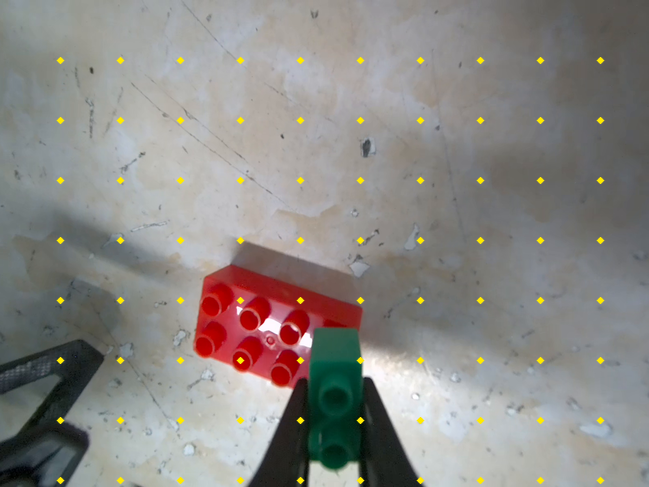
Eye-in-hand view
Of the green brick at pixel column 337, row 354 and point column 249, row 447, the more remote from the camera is point column 249, row 447.
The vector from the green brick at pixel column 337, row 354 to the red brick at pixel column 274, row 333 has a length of 0.036 meters.
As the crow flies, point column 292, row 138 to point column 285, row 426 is 0.093 meters.
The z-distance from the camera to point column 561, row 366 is 0.106 meters.
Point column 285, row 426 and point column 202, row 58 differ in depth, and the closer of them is point column 285, row 426.
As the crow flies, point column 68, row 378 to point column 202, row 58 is 0.139 meters.
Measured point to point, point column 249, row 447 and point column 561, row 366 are 0.143 meters apart.
